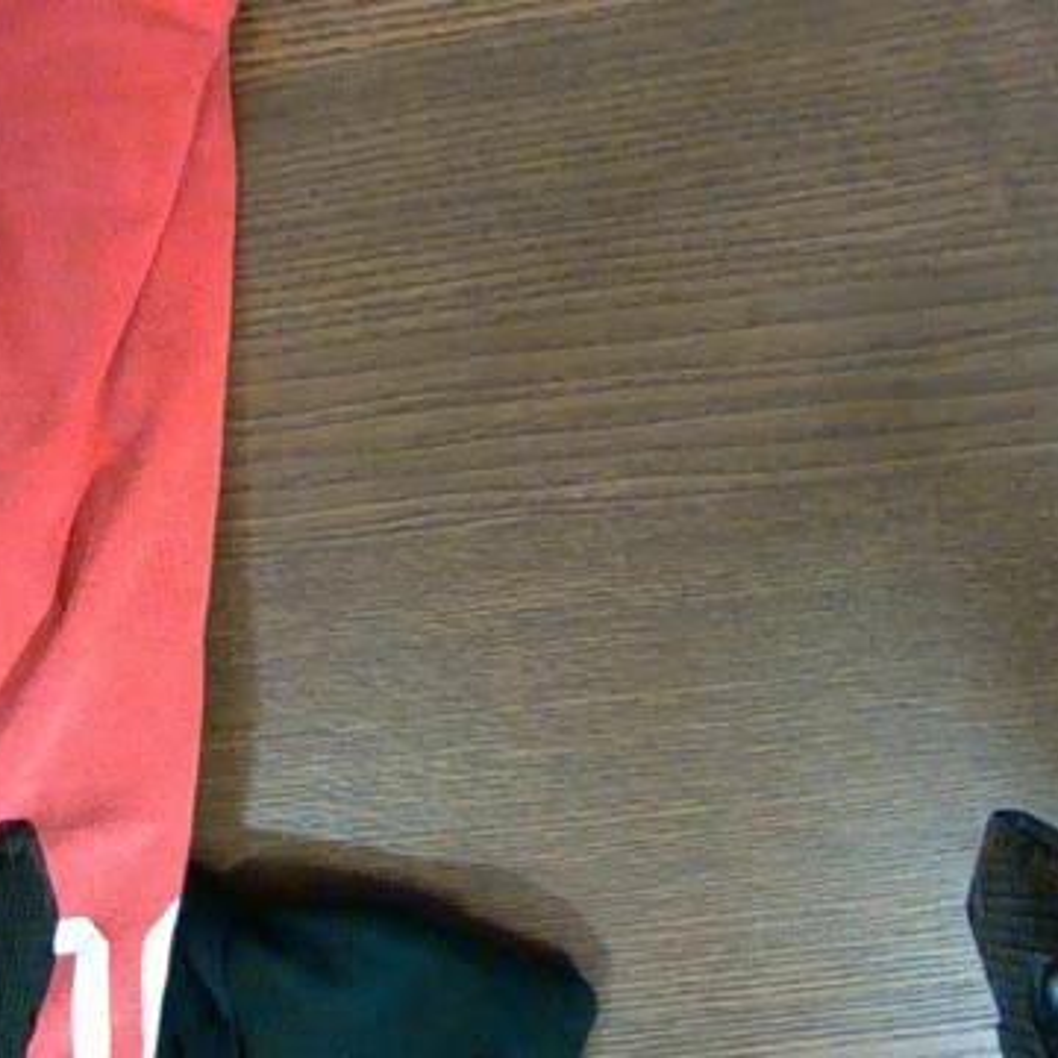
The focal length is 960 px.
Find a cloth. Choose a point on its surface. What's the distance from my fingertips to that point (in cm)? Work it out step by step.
Where the fingertips would meet: pixel (510, 868), depth: about 9.5 cm
Cloth: pixel (330, 968), depth: about 22.4 cm
Forward = object depth - fingertip depth = 22.4 - 9.5 = 12.9 cm
Right of the fingertips: about -4.4 cm
Down from the fingertips: about 6.9 cm
Distance = sqrt(forward^2 + right^2 + down^2) = sqrt(12.9^2 + (-4.4)^2 + 6.9^2) = 15.3 cm
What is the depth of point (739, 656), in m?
0.22
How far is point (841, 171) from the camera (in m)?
0.20
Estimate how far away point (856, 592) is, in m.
0.21
